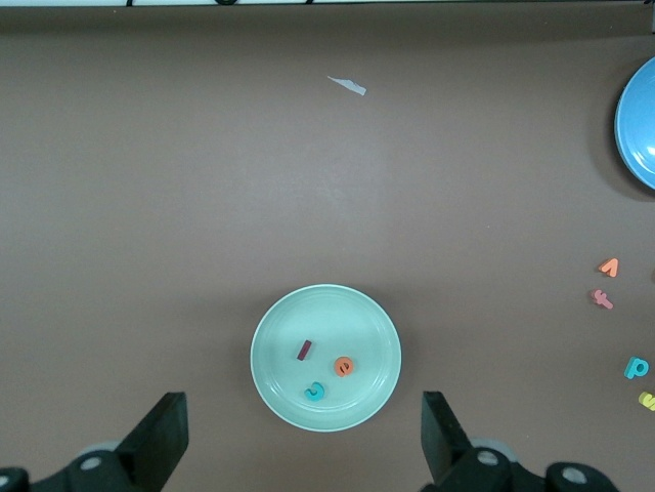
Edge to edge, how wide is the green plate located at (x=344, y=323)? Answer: 7.7 inches
